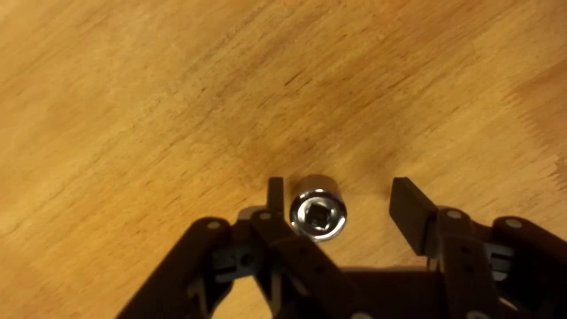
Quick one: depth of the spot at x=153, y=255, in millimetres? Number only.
193
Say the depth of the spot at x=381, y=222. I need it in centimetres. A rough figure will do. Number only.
18
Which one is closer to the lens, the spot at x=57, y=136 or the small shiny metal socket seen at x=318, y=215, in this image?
small shiny metal socket seen at x=318, y=215
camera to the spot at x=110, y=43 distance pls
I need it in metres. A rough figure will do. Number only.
0.17
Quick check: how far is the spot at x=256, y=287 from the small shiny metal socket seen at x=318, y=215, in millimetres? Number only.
72
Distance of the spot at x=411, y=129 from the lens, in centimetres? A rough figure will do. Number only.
17
